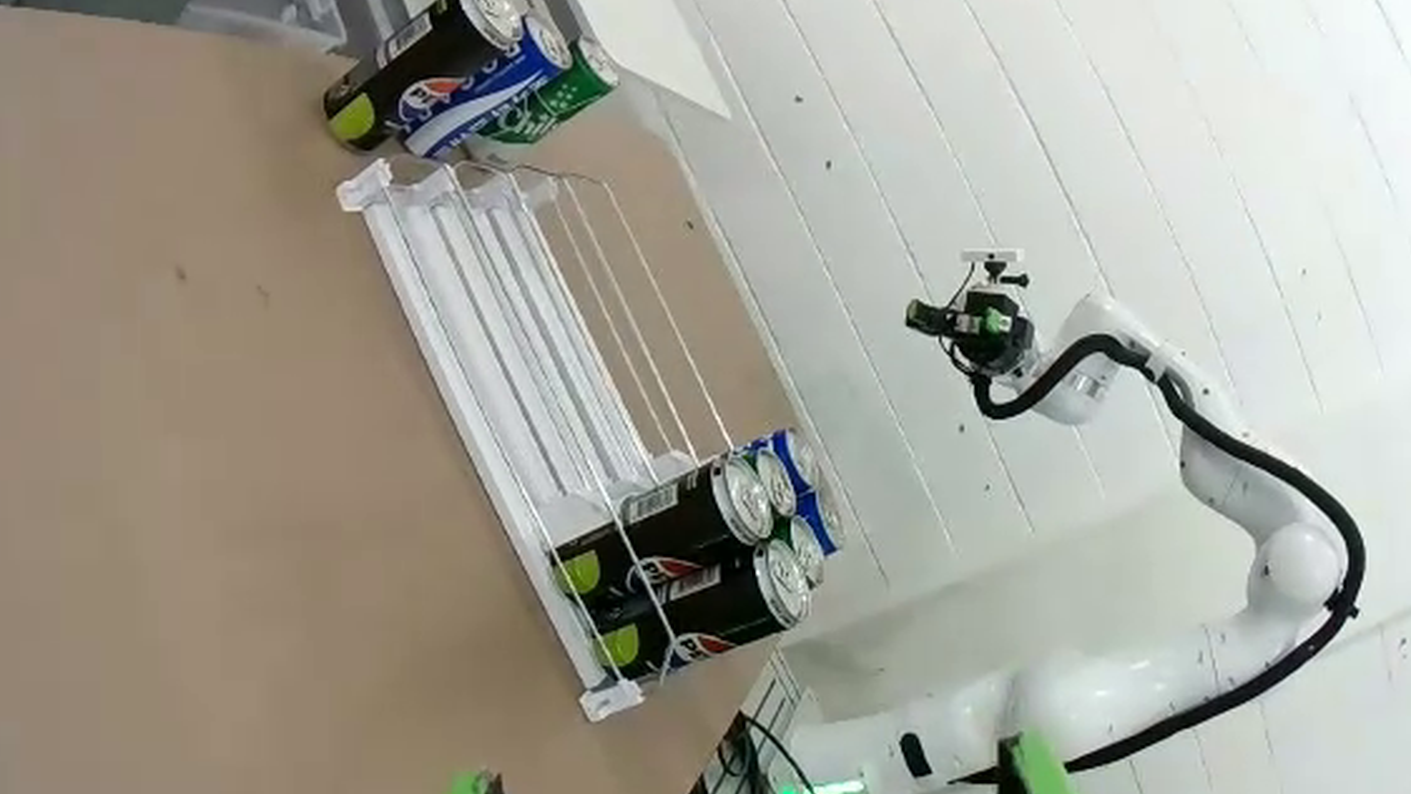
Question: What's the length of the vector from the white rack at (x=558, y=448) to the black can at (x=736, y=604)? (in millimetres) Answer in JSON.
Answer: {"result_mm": 189}

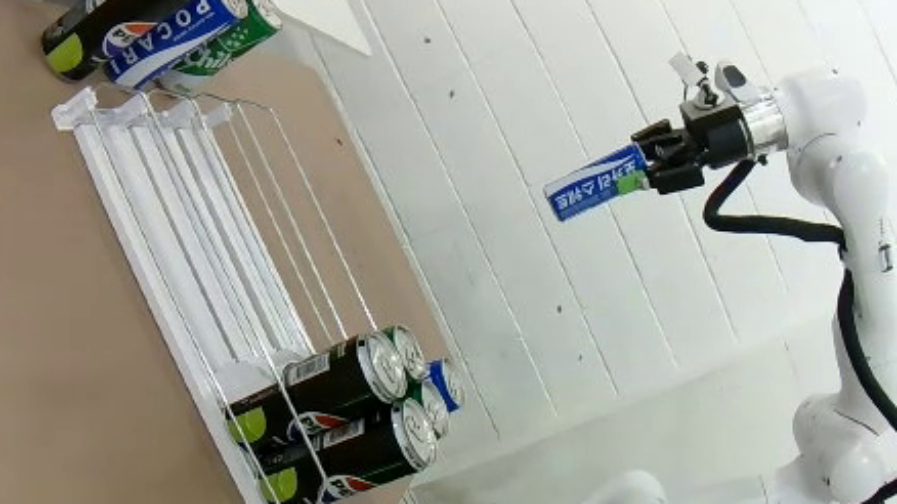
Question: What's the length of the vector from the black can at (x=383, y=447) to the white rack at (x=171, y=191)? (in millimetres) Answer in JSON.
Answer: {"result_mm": 294}

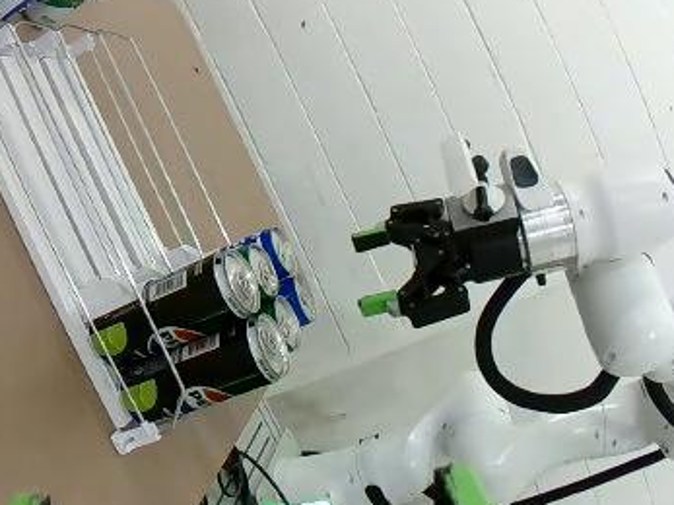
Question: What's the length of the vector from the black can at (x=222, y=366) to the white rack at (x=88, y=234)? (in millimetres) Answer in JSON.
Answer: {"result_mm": 189}

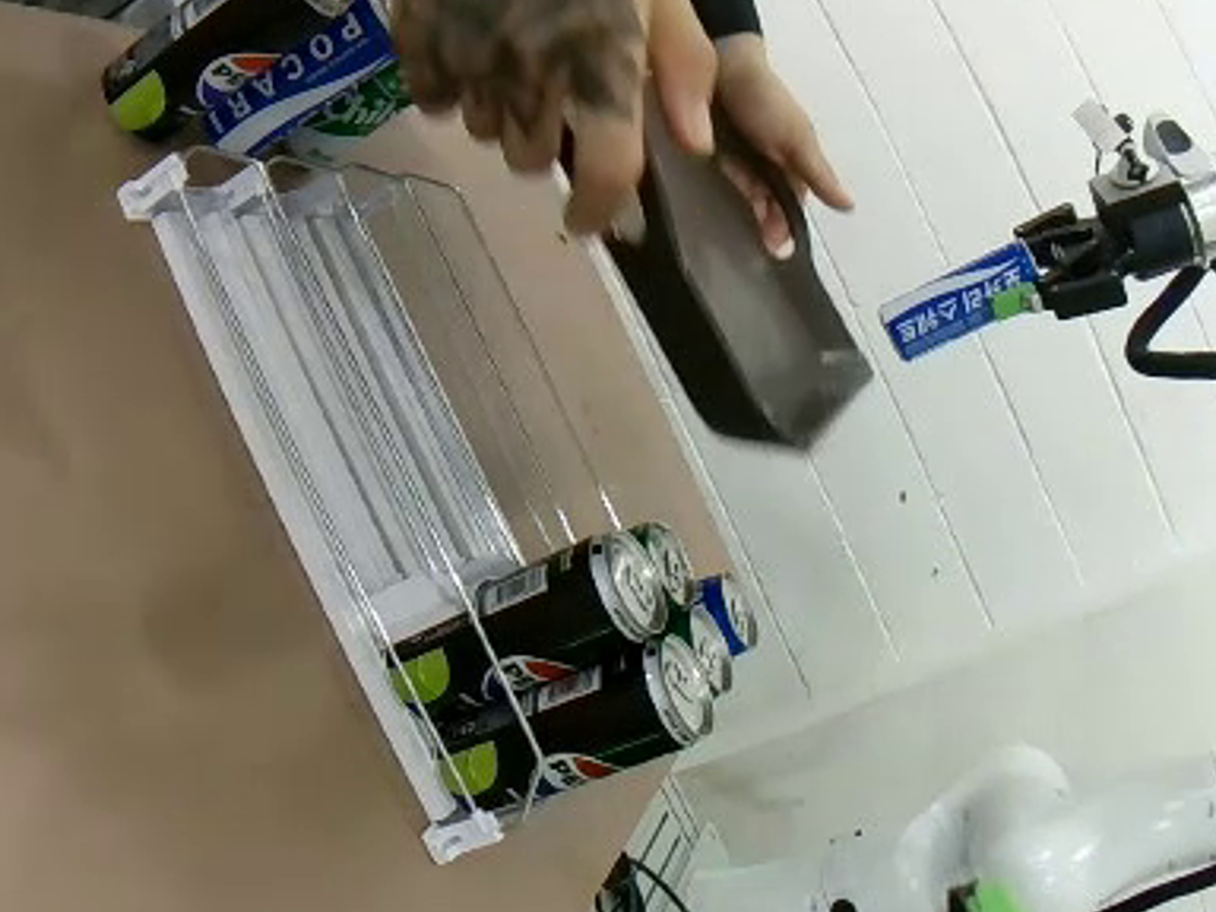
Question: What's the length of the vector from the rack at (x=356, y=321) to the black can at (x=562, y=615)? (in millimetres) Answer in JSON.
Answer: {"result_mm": 265}

